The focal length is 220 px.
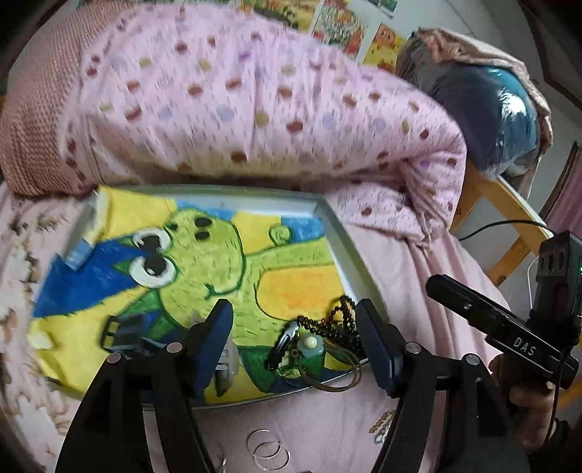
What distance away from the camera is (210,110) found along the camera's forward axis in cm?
20.1

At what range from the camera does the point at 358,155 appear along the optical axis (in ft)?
0.889

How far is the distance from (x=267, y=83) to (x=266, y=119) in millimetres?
54

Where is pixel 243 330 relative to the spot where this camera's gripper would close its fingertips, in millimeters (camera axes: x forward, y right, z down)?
(72, -47, 48)

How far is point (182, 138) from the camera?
203 millimetres

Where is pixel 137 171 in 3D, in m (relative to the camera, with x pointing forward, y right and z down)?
(0.222, -0.196, -0.093)

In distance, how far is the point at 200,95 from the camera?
194 mm

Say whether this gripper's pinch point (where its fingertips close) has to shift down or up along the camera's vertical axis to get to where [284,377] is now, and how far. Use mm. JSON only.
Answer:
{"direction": "down", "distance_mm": 85}

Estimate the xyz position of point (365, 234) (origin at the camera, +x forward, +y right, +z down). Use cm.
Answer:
(37.3, 12.7, -1.9)

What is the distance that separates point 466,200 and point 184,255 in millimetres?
599

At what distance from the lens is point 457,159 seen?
29.5 centimetres

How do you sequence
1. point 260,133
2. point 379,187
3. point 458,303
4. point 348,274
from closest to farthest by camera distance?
point 458,303 < point 260,133 < point 348,274 < point 379,187

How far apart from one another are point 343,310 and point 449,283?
12.9 centimetres

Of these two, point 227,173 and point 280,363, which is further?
point 227,173

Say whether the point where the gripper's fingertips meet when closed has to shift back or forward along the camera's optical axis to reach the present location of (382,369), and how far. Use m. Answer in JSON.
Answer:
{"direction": "back", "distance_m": 0.057}

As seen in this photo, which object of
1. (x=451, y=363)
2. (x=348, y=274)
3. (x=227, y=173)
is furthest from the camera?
(x=348, y=274)

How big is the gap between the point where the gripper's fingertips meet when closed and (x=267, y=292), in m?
0.115

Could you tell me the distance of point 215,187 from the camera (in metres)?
0.283

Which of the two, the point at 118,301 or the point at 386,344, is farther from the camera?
the point at 118,301

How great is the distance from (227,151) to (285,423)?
28.2 cm

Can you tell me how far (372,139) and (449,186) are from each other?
0.208 meters

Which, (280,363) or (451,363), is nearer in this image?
(451,363)

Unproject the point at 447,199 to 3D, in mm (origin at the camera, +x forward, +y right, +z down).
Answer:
(349, 299, -88)

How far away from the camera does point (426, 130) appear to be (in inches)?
10.12

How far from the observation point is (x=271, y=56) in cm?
21.7

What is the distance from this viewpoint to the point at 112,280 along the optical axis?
0.593 feet

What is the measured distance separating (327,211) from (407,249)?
176 millimetres
